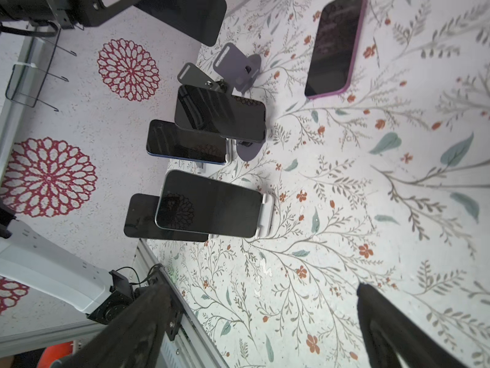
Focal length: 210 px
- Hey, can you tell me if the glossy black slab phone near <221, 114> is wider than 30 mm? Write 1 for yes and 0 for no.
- 1
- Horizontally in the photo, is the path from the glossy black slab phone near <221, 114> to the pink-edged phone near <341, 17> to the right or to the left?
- Right
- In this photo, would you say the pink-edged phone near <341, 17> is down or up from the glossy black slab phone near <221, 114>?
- Up
